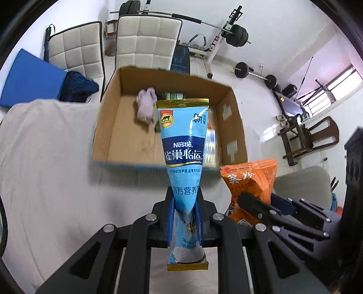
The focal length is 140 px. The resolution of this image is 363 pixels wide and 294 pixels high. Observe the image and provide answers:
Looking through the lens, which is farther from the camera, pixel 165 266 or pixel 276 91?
pixel 276 91

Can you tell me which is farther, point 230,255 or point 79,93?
point 79,93

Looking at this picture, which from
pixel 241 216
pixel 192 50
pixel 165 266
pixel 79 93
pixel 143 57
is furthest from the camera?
pixel 192 50

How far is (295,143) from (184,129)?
2391 mm

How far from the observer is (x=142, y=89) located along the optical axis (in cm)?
33.6

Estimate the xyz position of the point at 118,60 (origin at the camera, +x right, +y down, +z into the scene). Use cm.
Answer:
(-42.5, -60.6, 68.2)

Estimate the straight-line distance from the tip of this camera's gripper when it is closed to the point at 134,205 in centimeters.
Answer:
21.2

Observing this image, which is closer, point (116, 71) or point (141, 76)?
point (116, 71)

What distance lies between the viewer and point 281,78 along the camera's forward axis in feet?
6.530

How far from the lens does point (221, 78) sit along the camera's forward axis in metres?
1.652

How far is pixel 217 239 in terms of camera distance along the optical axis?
0.065 m

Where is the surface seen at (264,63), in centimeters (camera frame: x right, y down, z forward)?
(143.8, -157.6, 174.7)

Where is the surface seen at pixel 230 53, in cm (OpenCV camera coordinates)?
(72.9, -156.7, 166.6)

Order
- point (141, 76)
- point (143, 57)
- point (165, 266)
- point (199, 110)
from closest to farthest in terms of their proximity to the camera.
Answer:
point (199, 110) → point (165, 266) → point (141, 76) → point (143, 57)

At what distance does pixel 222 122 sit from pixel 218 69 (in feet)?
5.848

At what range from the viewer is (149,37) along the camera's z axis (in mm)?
596

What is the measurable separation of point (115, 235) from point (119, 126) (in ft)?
1.046

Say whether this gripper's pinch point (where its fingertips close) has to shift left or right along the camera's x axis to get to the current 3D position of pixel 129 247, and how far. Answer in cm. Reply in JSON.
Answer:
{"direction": "left", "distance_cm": 2.6}

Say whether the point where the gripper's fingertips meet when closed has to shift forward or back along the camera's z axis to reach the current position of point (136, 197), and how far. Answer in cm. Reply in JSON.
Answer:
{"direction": "forward", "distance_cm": 16.6}

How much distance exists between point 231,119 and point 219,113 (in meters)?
0.070

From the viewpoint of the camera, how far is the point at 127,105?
35.3 centimetres

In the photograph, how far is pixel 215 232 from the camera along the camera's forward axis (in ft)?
0.226

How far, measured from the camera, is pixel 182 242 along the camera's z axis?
0.103 metres

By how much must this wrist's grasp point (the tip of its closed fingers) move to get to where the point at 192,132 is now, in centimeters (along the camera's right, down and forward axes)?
(0.6, -4.9, -3.5)

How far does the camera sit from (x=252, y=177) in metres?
0.133

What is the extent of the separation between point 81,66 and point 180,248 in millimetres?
990

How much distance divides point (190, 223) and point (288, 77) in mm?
3241
